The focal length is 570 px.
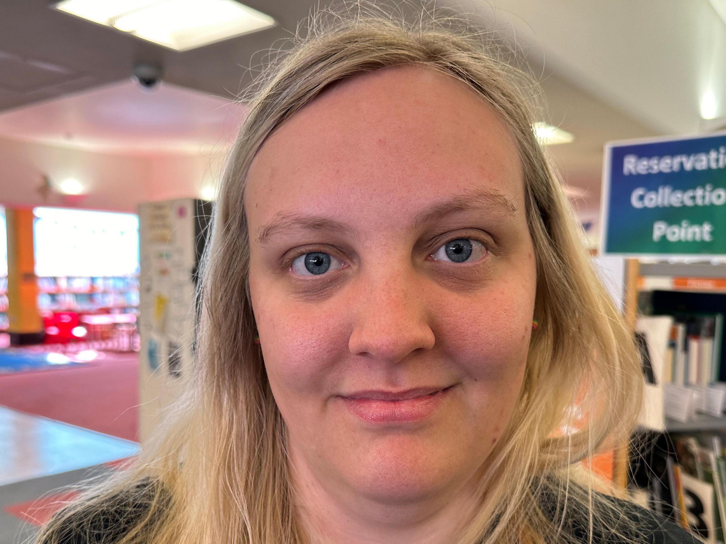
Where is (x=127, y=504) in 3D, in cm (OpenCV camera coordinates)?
(-43, 43, 106)

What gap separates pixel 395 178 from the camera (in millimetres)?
763

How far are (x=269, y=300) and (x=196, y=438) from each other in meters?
0.42

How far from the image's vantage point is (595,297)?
1.05 metres

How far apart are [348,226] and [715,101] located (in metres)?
6.04

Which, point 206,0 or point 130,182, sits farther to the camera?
point 130,182

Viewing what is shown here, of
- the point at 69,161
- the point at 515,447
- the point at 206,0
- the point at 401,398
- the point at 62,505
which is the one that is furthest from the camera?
the point at 69,161

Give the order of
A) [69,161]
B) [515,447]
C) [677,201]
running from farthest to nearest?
1. [69,161]
2. [677,201]
3. [515,447]

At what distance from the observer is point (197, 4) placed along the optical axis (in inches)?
110

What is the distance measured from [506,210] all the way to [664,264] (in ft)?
4.84

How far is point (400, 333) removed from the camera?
0.71 m

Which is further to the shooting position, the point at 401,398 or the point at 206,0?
the point at 206,0

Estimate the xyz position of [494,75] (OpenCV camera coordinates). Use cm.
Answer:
(21, -31, 92)

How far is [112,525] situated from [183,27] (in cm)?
278

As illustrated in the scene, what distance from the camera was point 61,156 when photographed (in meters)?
10.2

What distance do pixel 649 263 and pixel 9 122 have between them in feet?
29.6

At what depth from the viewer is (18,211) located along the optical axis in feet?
39.2

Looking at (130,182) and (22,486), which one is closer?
(22,486)

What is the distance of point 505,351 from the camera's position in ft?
2.51

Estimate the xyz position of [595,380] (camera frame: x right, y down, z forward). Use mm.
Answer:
(449, 210, 1114)

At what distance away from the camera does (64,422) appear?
6.28m

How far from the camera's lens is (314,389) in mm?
783

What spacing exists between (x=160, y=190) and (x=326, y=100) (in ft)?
37.1
